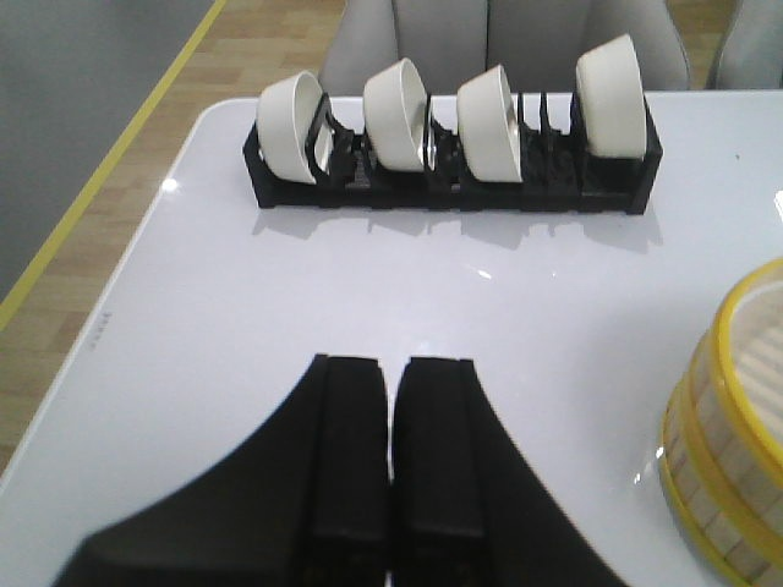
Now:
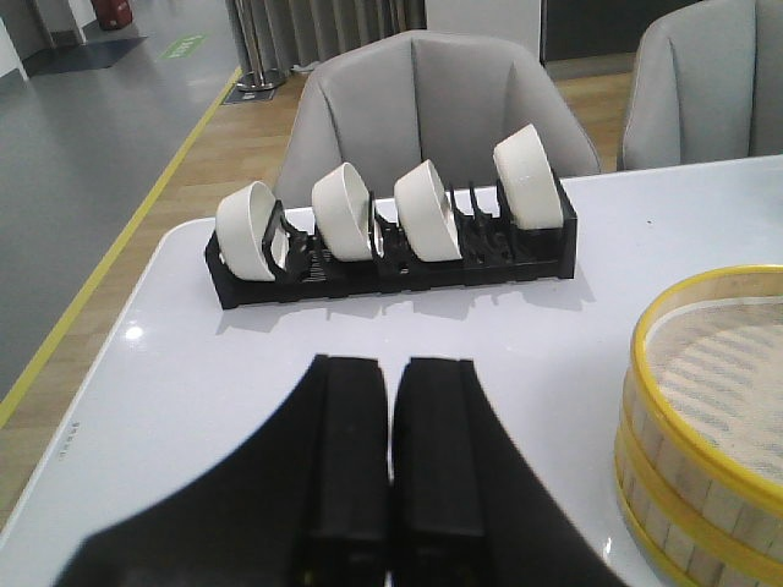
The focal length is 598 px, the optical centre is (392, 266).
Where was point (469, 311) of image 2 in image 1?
[521, 240]
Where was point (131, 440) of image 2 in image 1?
[163, 339]
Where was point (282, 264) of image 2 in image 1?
[324, 166]
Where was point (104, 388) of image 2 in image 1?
[137, 279]
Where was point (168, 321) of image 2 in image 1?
[203, 212]
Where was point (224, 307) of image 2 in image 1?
[261, 205]
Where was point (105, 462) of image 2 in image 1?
[137, 359]
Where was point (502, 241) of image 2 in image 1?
[568, 163]
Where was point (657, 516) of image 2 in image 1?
[704, 505]
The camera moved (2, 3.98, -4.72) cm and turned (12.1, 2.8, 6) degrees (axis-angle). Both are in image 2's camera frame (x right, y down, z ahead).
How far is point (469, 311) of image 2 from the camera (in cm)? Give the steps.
In image 1: (521, 240)
Lens distortion: small
Corrected for the turn = (521, 240) rotated by (-12.1, -2.8, -6) degrees = (495, 355)
Shift in y = 355 - 311 = 44 px
Pixels from centre = 355 - 266 = 89 px
Depth = (focal length * move down - pixels from centre * move ahead) / shift = (598 * 3.98 - 89 * (-4.72)) / 44 = (2380.04 - (-420.08)) / 44 = 2800.12 / 44 = 63.6 cm
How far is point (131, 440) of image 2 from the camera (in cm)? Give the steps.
In image 1: (163, 339)
Lens distortion: small
Corrected for the turn = (163, 339) rotated by (-12.1, -2.8, -6) degrees = (132, 503)
Shift in y = 503 - 440 = 63 px
Pixels from centre = 503 - 266 = 237 px
Depth = (focal length * move down - pixels from centre * move ahead) / shift = (598 * 3.98 - 237 * (-4.72)) / 63 = (2380.04 - (-1118.64)) / 63 = 3498.68 / 63 = 55.5 cm
